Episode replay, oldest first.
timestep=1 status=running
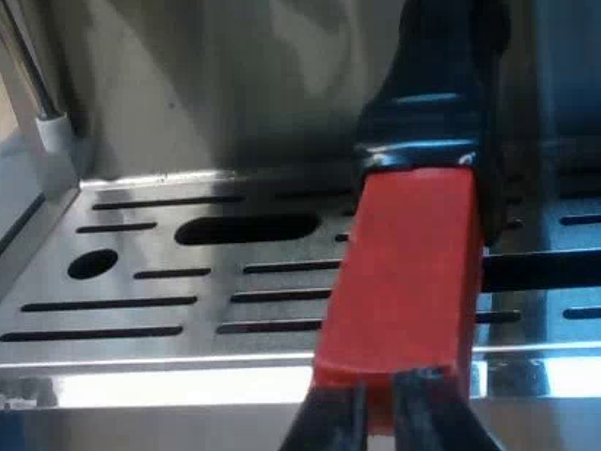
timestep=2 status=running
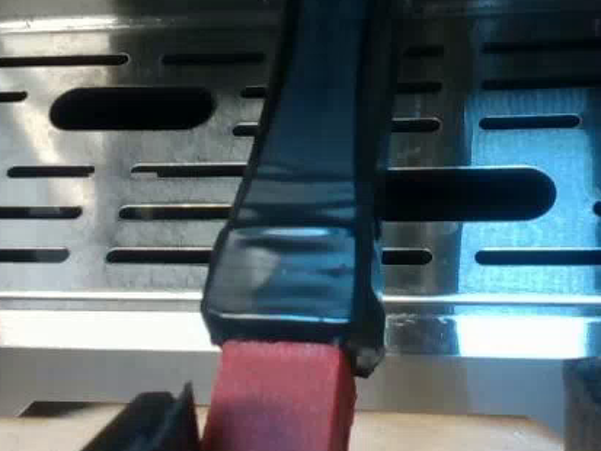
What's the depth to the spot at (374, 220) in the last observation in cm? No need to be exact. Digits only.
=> 14
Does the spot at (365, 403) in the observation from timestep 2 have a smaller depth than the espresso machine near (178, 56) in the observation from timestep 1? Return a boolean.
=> true
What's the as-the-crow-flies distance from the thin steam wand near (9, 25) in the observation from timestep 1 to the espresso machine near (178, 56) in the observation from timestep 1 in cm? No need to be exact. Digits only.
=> 6
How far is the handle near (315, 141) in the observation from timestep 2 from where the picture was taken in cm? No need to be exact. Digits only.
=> 14
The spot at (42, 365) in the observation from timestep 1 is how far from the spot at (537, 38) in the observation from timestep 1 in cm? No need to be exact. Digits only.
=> 20
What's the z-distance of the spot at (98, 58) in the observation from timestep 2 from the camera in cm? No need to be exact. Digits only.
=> 32
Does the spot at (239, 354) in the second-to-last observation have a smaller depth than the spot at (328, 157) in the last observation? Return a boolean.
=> false
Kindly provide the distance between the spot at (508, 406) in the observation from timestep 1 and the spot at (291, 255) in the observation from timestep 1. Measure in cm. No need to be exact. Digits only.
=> 10
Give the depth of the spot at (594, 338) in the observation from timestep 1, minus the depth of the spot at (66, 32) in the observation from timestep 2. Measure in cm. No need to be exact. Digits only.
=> -8
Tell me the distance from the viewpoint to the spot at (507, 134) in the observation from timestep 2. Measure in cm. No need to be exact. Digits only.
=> 27
